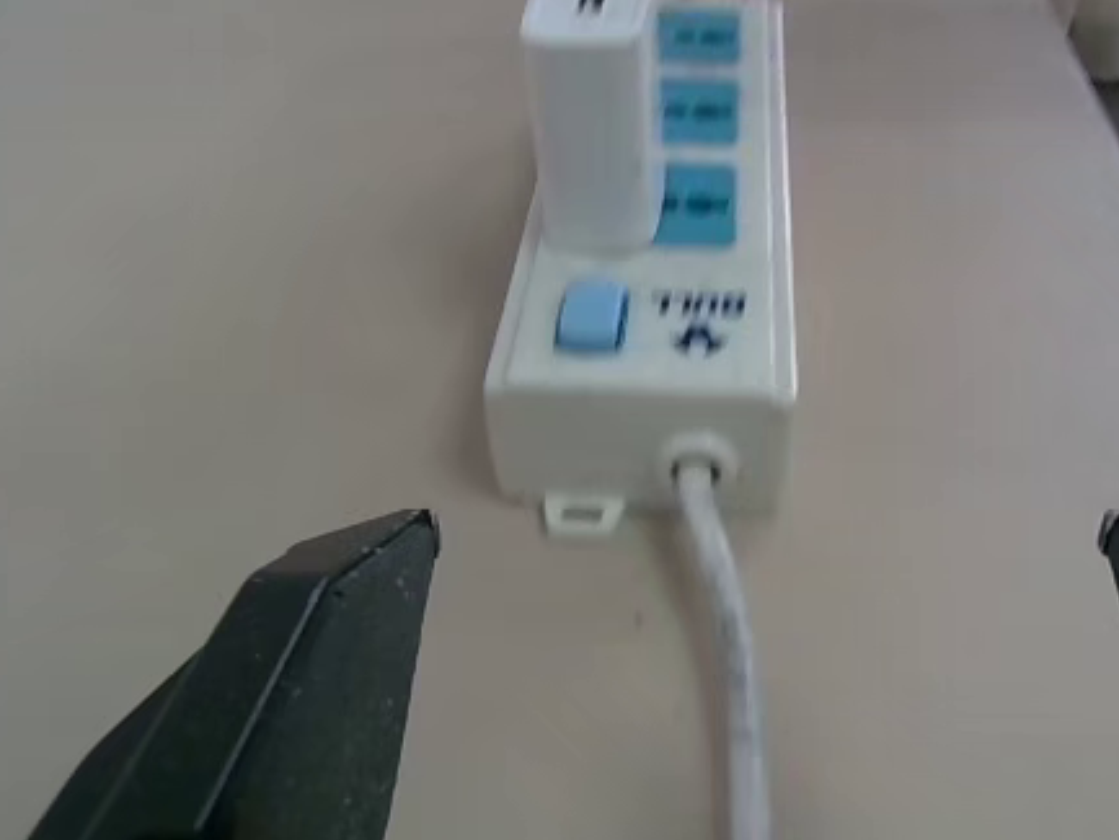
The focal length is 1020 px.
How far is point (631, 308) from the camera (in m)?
0.19
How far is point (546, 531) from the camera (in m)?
0.20
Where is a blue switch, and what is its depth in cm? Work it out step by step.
Position in the image: (593, 319)
Edge pixels: (559, 315), (626, 315)
Size in the image = 626 - 559 = 67 px
Real size ~ 1.2 cm
Depth = focal length * real size / size in the image = 1020 * 1.2 / 67 = 18.3 cm
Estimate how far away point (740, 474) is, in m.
0.19
